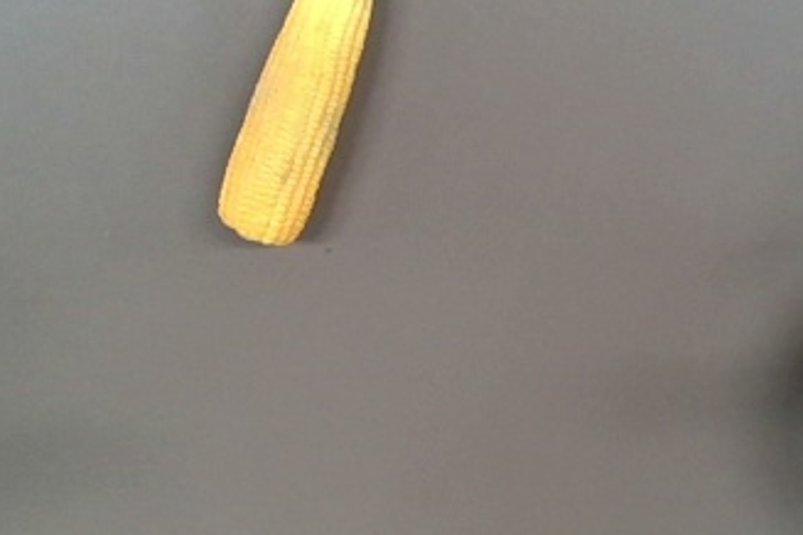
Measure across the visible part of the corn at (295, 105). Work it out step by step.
True size ≈ 4.8 cm
Endpoints: (255, 92), (339, 121)
Apparent size = √((339 − 255)² + (121 − 92)²) = 89 px
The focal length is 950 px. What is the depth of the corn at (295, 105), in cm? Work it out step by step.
Distance = focal length × true size ÷ apparent size = 950 × 4.8 ÷ 89 = 51.2 cm
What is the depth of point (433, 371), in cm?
59.5
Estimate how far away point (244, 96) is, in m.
0.550
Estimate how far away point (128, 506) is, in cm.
61.2
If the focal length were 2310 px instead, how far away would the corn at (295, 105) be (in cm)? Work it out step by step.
Distance = focal length × true size ÷ apparent size = 2310 × 4.8 ÷ 89 = 124.6 cm
